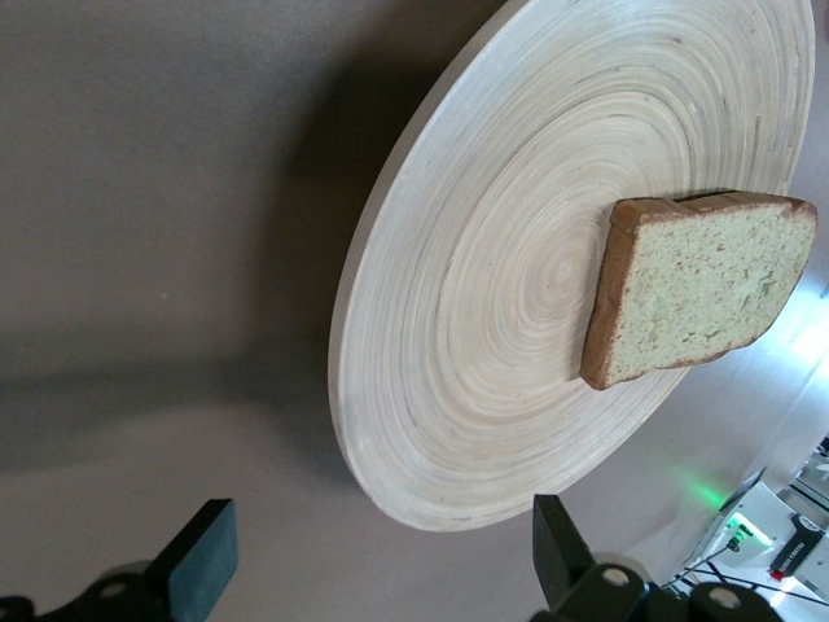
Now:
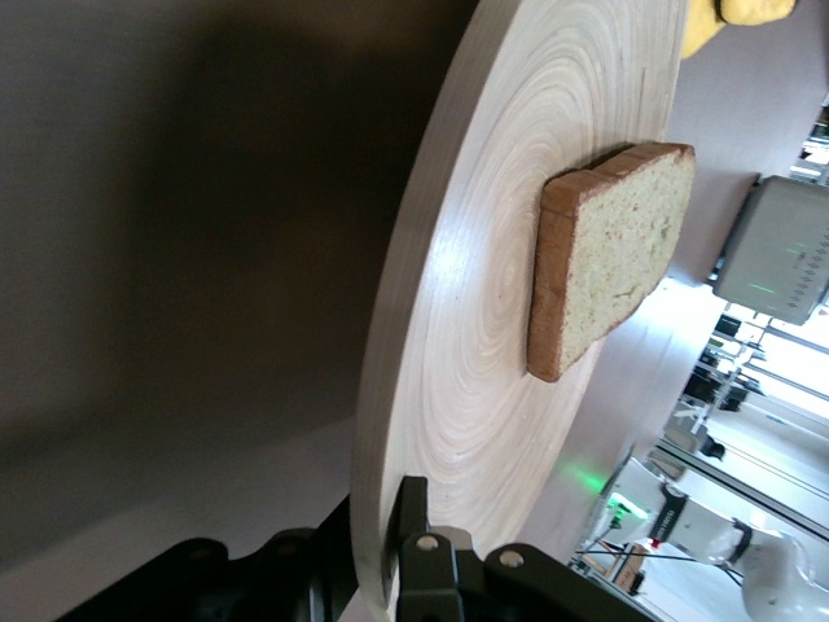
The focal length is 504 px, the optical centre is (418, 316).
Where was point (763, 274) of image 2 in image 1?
out of view
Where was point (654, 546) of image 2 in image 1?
[777, 578]
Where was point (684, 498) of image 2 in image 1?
[819, 533]
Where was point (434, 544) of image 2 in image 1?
on the gripper
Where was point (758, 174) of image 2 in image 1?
out of view
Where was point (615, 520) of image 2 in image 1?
[734, 541]
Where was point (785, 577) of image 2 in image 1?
out of view
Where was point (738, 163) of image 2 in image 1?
out of view
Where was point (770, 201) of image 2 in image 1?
out of view
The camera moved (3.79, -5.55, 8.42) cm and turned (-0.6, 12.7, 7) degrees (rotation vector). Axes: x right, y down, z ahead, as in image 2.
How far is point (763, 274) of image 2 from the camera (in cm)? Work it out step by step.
Match in image 1: out of view, so can't triangulate
Estimated depth ≈ 92.8 cm
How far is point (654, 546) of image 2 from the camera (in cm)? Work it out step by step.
Match in image 1: (777, 578)
Lens distortion: small
Without the rotation = (777, 578) rotated by (0.6, -12.7, -7) degrees = (652, 506)
Disparity in y = 506 - 546 = -40 px
Pixels from centre = 506 - 316 = 190 px
Depth = (focal length * move down - pixels from centre * move ahead) / disparity = (504 * (-5.55) - 190 * 8.42) / (-40) = (-2797.2 - 1599.8) / (-40) = -4397 / (-40) = 109.9 cm
